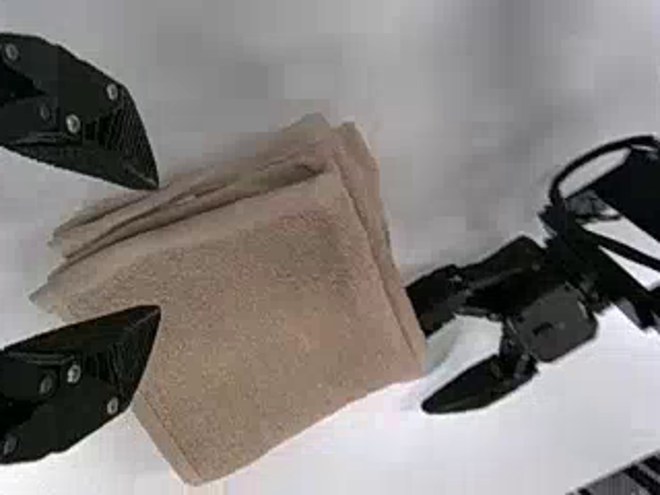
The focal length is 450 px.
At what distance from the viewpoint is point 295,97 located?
0.272 metres

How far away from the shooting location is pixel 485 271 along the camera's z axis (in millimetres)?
308

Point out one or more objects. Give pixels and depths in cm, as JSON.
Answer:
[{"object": "towel", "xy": [265, 310], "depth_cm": 27.9}]

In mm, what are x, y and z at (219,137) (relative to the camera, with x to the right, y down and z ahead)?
(-65, -65, 260)

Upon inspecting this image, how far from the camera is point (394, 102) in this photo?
30.0cm

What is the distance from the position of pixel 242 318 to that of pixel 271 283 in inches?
1.14

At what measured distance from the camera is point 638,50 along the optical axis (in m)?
0.377

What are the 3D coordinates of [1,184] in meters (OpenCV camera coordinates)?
(-0.168, -0.032, 0.221)

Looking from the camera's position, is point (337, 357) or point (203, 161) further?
point (337, 357)

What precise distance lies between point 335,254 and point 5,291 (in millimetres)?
185

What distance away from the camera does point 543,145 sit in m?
0.368

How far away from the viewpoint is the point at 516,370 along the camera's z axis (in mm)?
364

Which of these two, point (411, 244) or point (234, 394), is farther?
point (411, 244)

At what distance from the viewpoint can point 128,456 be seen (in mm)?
306

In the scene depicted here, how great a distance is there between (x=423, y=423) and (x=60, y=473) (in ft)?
0.978

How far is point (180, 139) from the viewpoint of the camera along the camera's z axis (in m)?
0.252

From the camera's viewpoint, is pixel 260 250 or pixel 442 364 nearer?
pixel 260 250

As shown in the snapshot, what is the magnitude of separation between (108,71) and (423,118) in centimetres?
20.0
